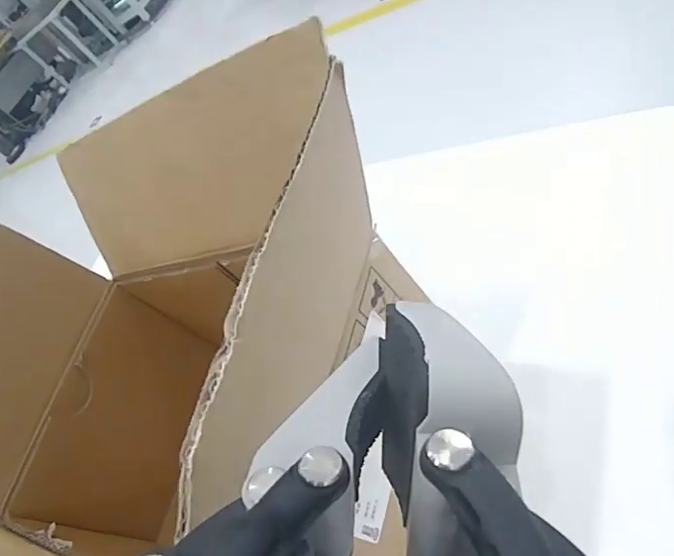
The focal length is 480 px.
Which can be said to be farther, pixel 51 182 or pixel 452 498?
pixel 51 182

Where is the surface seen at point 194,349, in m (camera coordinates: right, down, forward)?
(-0.163, 0.081, 0.544)

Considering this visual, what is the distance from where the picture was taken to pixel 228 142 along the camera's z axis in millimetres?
347

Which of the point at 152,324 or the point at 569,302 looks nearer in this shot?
the point at 569,302

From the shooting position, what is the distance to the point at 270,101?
317mm

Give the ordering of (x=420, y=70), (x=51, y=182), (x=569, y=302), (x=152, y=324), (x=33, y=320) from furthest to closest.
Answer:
1. (x=51, y=182)
2. (x=420, y=70)
3. (x=152, y=324)
4. (x=33, y=320)
5. (x=569, y=302)

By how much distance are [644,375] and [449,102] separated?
1.53 metres

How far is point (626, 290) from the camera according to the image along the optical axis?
34.7cm

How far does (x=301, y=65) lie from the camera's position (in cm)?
29.7

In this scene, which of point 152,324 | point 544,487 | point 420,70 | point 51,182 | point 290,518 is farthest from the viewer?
point 51,182

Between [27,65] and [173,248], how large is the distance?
5.74m

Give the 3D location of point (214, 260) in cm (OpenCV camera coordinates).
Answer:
(-10.2, -1.3, 40.3)

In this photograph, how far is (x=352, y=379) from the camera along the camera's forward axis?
0.359 ft

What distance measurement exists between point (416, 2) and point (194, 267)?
2193 mm

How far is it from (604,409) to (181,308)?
398 mm

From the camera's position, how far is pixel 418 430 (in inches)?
3.50

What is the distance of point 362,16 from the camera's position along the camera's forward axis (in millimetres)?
2413

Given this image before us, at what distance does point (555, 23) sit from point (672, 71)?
19.85 inches

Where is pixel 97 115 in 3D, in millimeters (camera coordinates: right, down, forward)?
(-1928, -1284, 4145)

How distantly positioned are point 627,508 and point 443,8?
2179mm

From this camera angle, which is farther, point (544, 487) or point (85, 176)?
point (85, 176)

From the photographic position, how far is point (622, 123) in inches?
17.06

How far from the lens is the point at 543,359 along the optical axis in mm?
357
